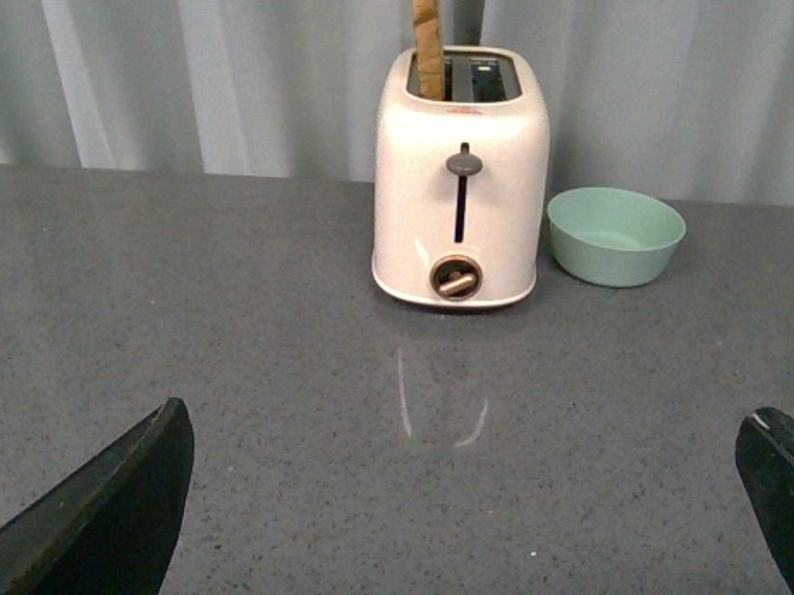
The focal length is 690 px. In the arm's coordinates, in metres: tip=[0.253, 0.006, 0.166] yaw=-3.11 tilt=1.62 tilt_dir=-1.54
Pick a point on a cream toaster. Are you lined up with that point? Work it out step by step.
Cream toaster: at (459, 177)
Spot straight below the gripper: below the picture
Offset right in the picture ≈ 0.037 m
Offset up in the picture ≈ 0.374 m
Picture right, in the arm's axes = (cos(yaw), sin(yaw)) = (cos(-3.11), sin(-3.11)) = (-1.000, -0.032)
Picture up, in the arm's axes = (-sin(yaw), cos(yaw)) = (0.032, -1.000)
Move = offset right × picture right + offset up × picture up = 0.037 × (-1.000, -0.032) + 0.374 × (0.032, -1.000) = (-0.025, -0.375) m
Target = tip + move = (0.253, 0.006) + (-0.025, -0.375) = (0.228, -0.369) m
Distance to move = √((-0.025)² + (-0.375)²) = 0.376 m
Lined up (within 0.02 m)? 0.376 ≥ 0.02, so no
